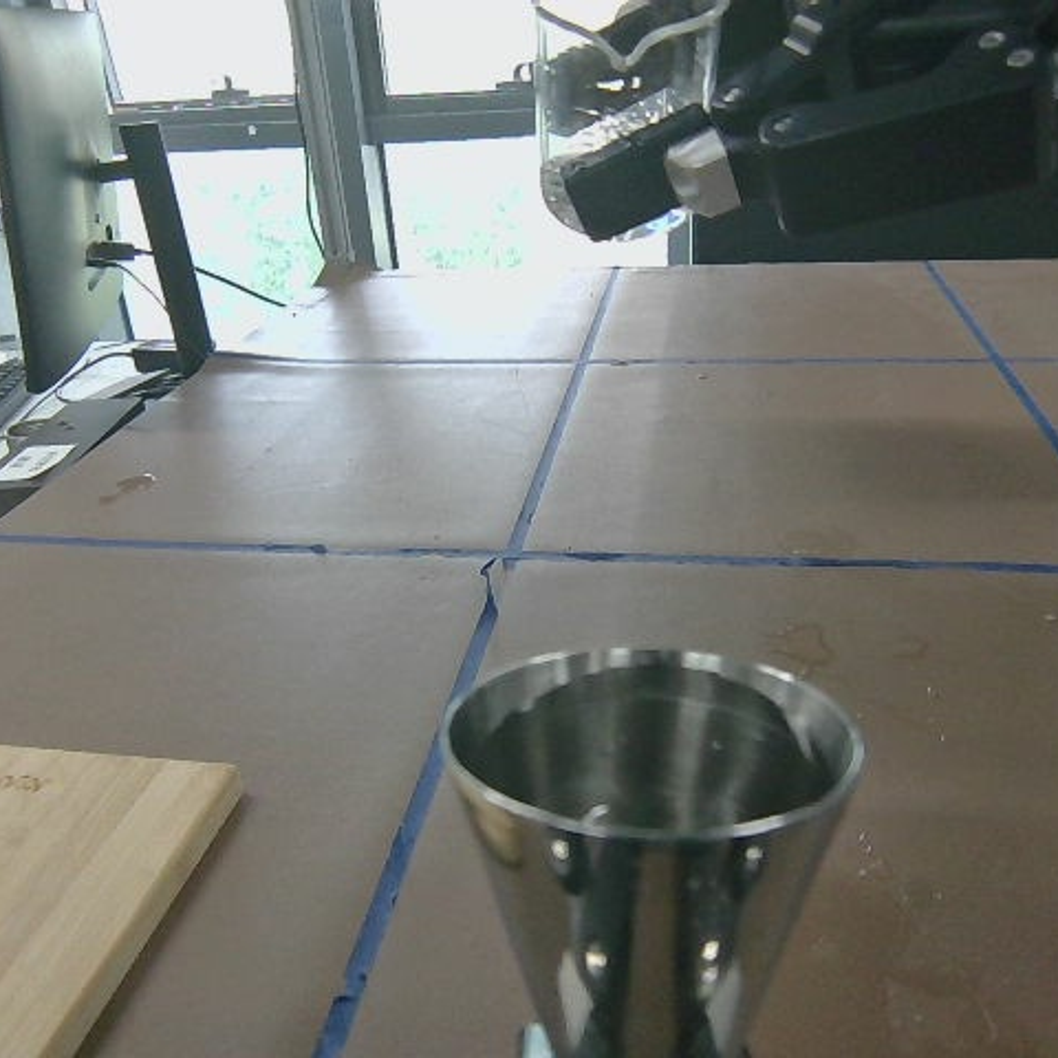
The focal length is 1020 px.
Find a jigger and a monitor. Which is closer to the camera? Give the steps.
Jigger: pixel (673, 847), depth ≈ 14.9 cm
Monitor: pixel (60, 170), depth ≈ 97.9 cm
Depths: 14.9 < 97.9
Answer: jigger
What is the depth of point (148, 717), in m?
0.549
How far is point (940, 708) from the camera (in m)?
0.522
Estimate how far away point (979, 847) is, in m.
0.438
